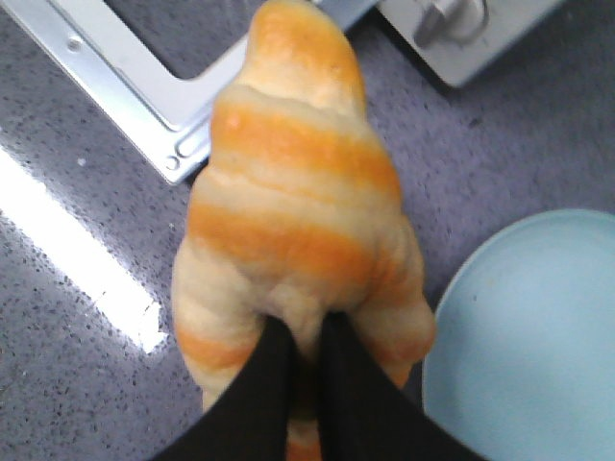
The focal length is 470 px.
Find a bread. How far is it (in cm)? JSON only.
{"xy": [300, 234], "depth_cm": 11.3}
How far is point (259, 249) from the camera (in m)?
0.11
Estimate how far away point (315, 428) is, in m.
0.10
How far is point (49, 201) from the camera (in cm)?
26.8
